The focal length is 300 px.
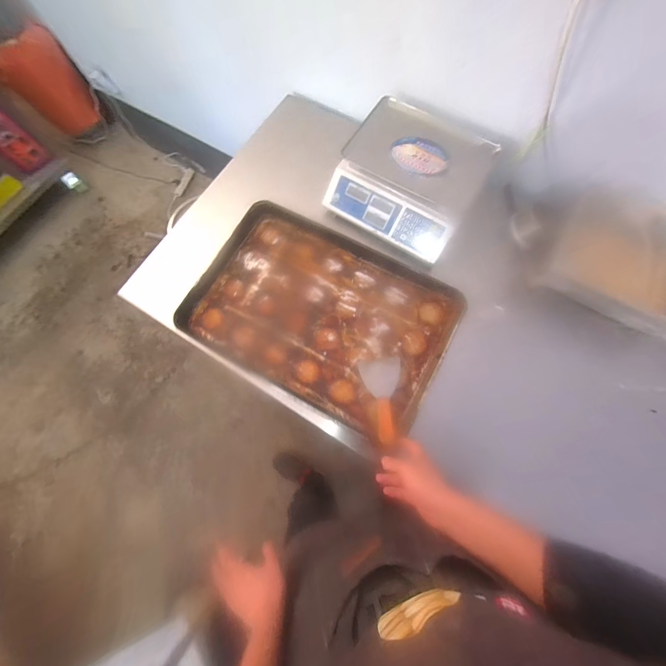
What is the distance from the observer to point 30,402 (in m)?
1.574

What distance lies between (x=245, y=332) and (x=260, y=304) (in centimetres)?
8.1

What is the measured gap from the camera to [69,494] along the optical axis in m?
1.446

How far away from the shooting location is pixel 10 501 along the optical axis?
140.0 centimetres

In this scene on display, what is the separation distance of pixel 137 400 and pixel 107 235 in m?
1.101

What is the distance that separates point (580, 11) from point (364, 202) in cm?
49.1

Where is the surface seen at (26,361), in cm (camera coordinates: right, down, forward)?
(-171.6, 15.9, 165.4)

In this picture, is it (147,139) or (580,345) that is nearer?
(580,345)

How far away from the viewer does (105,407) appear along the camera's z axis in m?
1.581

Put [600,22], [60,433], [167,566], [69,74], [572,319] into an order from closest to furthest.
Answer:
[600,22] < [572,319] < [167,566] < [60,433] < [69,74]

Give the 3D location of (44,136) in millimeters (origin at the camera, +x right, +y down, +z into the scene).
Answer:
(-1686, -1146, 1727)

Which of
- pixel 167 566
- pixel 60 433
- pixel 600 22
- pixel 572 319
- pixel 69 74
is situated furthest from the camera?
pixel 69 74

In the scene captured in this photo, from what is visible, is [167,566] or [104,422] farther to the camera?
[104,422]

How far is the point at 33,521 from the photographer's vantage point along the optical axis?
1.387 meters

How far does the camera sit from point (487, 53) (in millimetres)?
672

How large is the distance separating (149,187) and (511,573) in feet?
8.054

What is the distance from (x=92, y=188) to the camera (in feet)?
6.356

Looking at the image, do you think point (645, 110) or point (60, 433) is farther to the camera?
point (60, 433)

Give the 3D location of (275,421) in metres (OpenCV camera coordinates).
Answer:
(-0.276, 0.427, 1.424)

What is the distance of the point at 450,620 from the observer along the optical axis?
21.7 cm

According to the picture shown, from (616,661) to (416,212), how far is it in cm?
73.2

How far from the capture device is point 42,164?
174.8 centimetres

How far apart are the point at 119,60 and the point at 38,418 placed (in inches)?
73.65
